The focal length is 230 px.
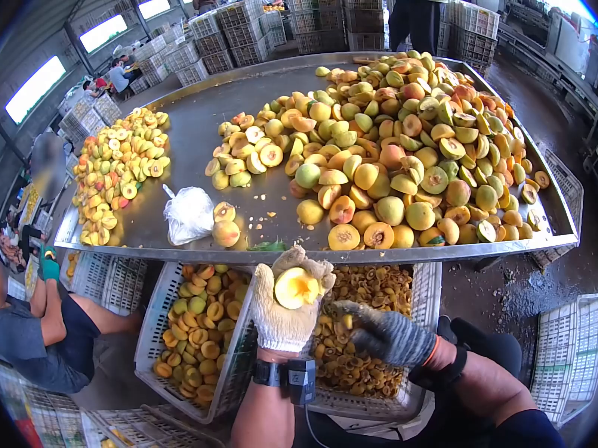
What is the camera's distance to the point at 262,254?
45.0 cm

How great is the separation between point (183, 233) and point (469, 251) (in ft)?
2.121

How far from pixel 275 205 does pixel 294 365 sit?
15.31 inches

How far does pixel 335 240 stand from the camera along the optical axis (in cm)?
46.1

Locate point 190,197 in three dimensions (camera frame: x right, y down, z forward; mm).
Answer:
(-278, -69, 541)

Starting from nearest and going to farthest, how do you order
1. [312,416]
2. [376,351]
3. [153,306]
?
[376,351], [312,416], [153,306]

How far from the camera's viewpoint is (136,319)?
868mm

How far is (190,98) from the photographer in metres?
1.097

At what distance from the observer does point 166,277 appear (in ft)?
2.279

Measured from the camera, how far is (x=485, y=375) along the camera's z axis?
0.624 ft

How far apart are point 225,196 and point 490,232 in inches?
26.91

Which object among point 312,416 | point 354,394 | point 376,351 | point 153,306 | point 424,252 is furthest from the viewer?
point 153,306

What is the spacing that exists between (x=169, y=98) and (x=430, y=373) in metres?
1.708

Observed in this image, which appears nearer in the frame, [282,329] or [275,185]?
[282,329]

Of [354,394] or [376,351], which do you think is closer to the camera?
[376,351]

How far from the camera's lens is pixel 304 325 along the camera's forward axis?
0.298 meters

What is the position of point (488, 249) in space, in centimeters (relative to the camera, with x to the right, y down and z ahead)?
(38.7, 5.1, 35.0)

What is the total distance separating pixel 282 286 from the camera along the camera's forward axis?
290mm

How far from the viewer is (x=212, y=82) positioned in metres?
1.087

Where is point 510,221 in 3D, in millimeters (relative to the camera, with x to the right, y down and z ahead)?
(510, -8, 380)

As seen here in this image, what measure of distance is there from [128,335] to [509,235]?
1.520 meters

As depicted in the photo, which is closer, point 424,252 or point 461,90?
point 424,252

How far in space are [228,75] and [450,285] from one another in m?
1.510
